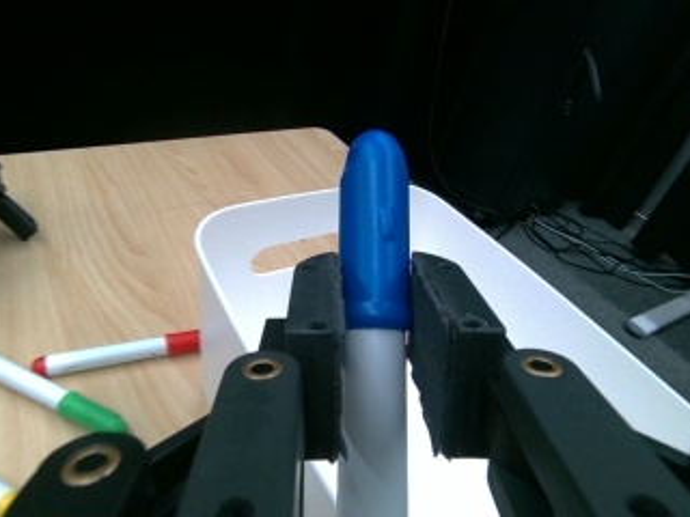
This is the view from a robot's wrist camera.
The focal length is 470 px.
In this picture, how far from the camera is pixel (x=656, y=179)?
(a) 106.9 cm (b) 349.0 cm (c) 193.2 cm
c
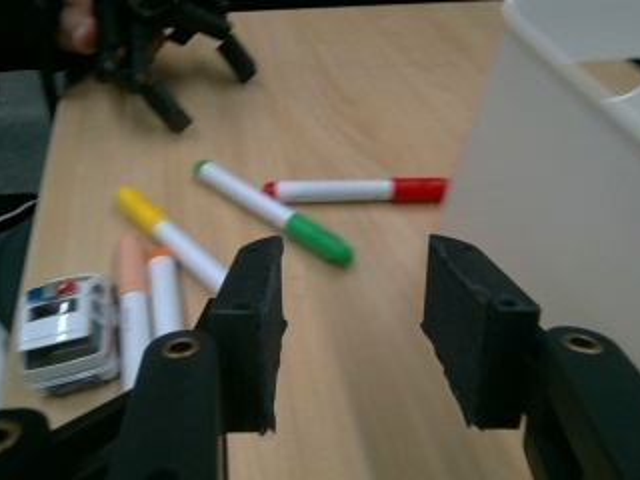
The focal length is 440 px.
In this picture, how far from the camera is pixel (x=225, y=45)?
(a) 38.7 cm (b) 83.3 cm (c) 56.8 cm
a
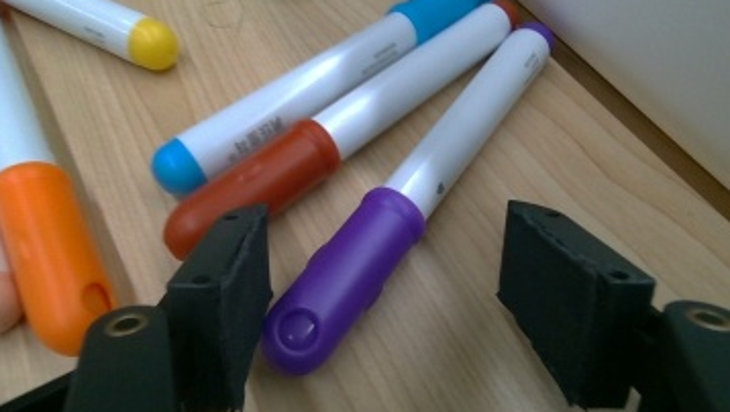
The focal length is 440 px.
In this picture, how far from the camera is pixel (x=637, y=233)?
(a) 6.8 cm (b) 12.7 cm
b
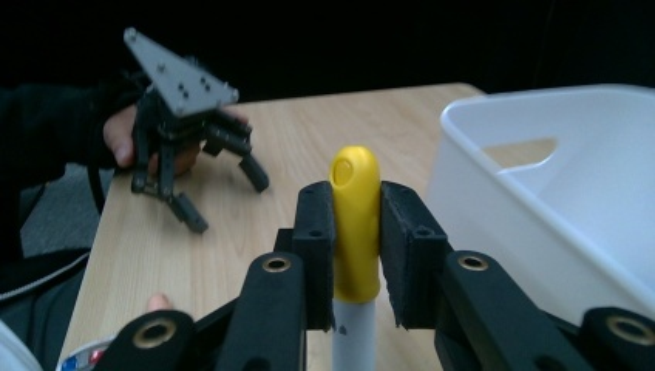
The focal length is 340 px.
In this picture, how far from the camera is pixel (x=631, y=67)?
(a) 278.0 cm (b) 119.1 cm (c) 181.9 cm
b
